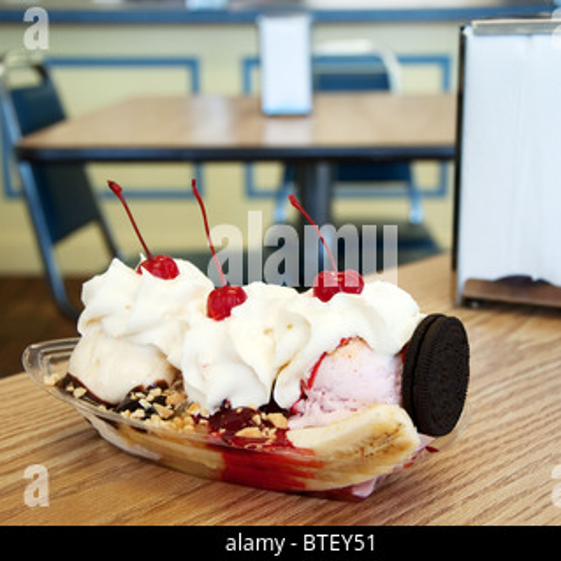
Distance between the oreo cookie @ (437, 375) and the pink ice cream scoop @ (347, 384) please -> About 3.8 centimetres.
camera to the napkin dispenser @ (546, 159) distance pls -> About 77.1 centimetres.
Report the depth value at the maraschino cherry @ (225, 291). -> About 59.1 centimetres.
